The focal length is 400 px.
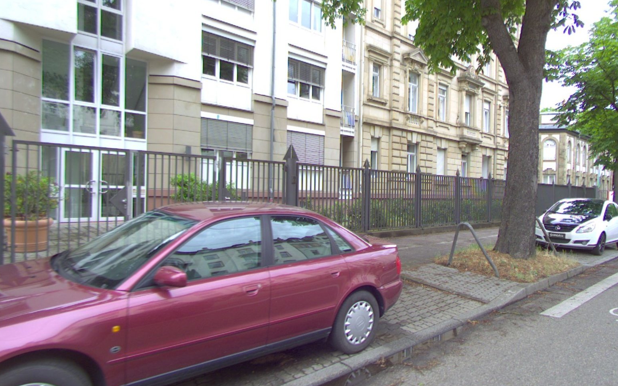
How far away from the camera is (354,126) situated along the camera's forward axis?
1921 centimetres

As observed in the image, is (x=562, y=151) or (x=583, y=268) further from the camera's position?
(x=562, y=151)

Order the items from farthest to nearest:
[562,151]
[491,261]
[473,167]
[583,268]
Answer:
[562,151], [473,167], [583,268], [491,261]

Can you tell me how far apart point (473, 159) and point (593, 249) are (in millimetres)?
17317

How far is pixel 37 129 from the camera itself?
11.7 metres

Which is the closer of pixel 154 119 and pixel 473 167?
pixel 154 119

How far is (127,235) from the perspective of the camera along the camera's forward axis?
363 centimetres

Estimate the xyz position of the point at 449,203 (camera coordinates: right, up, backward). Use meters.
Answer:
(5.34, -0.38, -14.82)

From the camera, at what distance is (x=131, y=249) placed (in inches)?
159

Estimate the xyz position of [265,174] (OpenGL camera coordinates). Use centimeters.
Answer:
(-172, 70, -1599)

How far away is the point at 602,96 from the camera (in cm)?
1490

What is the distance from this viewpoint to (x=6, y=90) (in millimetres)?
10875

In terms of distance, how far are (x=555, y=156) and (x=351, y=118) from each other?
30.8 metres

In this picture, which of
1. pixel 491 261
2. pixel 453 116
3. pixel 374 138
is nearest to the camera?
pixel 491 261

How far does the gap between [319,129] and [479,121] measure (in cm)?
1497

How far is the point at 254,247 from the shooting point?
4.84m

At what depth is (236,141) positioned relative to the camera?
15.2 m

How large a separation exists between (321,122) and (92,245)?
1482 centimetres

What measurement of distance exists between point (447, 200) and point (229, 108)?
8.75 meters

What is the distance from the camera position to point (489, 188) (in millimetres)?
16069

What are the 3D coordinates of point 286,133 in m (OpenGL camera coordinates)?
(-0.90, 2.40, -16.73)

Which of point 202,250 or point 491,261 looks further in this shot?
point 491,261

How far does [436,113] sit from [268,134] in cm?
1239
